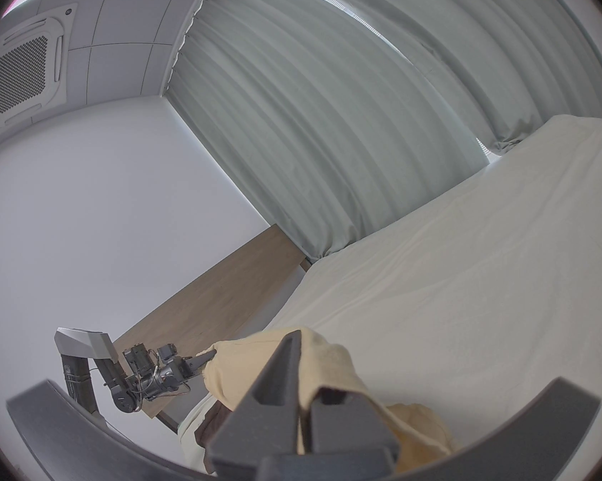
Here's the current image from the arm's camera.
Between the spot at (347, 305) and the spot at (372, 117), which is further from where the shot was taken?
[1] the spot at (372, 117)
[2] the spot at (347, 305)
1
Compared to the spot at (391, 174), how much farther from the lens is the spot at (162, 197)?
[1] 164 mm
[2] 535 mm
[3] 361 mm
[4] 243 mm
1
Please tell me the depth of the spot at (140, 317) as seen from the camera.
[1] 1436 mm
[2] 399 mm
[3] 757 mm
3
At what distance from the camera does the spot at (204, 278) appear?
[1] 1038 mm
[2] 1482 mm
1
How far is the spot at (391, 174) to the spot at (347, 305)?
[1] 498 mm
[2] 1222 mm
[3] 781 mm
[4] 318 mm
3
